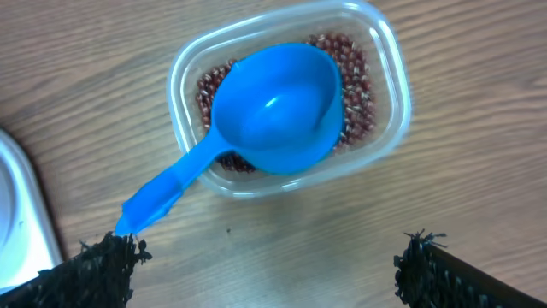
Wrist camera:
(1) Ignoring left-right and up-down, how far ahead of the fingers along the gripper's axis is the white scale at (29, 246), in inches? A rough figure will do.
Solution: The white scale at (29, 246) is 4 in ahead.
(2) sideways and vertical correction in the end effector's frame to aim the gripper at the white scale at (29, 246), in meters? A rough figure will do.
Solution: Move the gripper 0.20 m to the left and 0.10 m down.
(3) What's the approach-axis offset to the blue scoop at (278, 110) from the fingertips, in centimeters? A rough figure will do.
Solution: 14 cm from the fingertips.
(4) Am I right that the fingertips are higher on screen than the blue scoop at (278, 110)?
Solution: No.
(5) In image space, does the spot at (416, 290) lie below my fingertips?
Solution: Yes.
